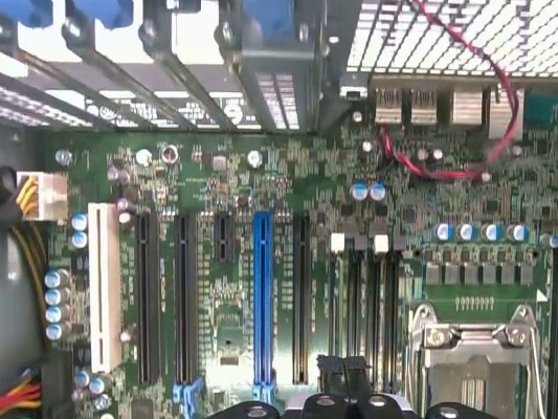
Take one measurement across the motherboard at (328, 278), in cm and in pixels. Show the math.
Real span ≈ 27.2 cm
Opposite edges: (54, 298), (554, 263)
Apparent span = √((554 - 54)² + (298 - 263)²) = 501 px
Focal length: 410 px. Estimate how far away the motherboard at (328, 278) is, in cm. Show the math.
Distance from the camera = focal length · real span / apparent span = 410 · 27.2 / 501 = 22.3 cm
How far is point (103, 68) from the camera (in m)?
0.127
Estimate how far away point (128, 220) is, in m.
0.211
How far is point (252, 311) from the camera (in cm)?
22.6
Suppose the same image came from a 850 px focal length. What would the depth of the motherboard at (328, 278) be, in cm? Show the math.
Distance from the camera = focal length · real span / apparent span = 850 · 27.2 / 501 = 46.1 cm
